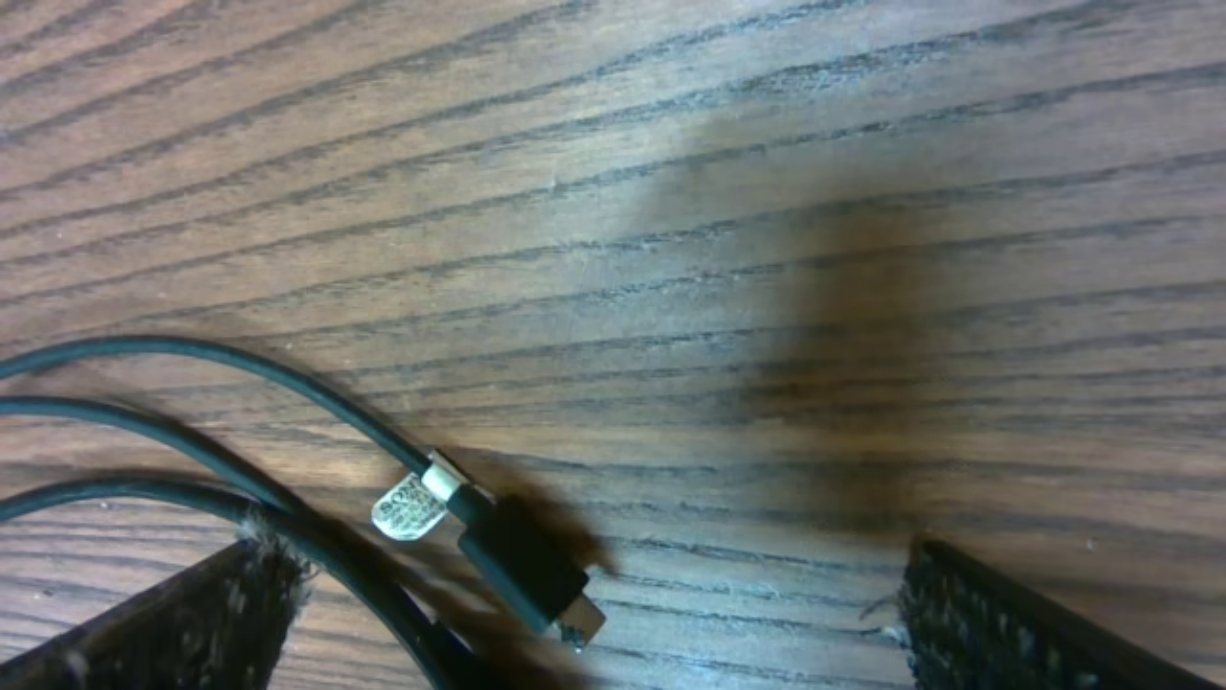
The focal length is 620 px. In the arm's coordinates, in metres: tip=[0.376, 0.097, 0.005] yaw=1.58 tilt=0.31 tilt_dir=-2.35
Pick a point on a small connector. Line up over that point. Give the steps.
Small connector: at (533, 575)
Spot straight below the gripper: (624, 527)
Gap right in the picture ≈ -0.014 m
Gap up in the picture ≈ -0.007 m
Picture right, in the arm's axes = (cos(yaw), sin(yaw)) = (cos(1.58), sin(1.58)) = (-0.009, 1.000)
Picture up, in the arm's axes = (-sin(yaw), cos(yaw)) = (-1.000, -0.009)
Move = gap right · picture right + gap up · picture up = -0.014 · (-0.009, 1.000) + (-0.007) · (-1.000, -0.009) = (0.007, -0.014) m
New position = tip + move = (0.376, 0.097) + (0.007, -0.014) = (0.383, 0.083) m
Distance to move = √(0.007² + (-0.014)²) = 0.016 m
Already lined up (within 0.02 m)? 0.016 < 0.02, so yes
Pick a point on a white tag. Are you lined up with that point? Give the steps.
White tag: at (407, 510)
Spot straight below the gripper: (624, 527)
Gap right in the picture ≈ -0.042 m
Gap up in the picture ≈ -0.002 m
Picture right, in the arm's axes = (cos(yaw), sin(yaw)) = (cos(1.58), sin(1.58)) = (-0.009, 1.000)
Picture up, in the arm's axes = (-sin(yaw), cos(yaw)) = (-1.000, -0.009)
Move = gap right · picture right + gap up · picture up = -0.042 · (-0.009, 1.000) + (-0.002) · (-1.000, -0.009) = (0.002, -0.042) m
New position = tip + move = (0.376, 0.097) + (0.002, -0.042) = (0.378, 0.055) m
Distance to move = √(0.002² + (-0.042)²) = 0.042 m
Lined up (within 0.02 m)? 0.042 ≥ 0.02, so no
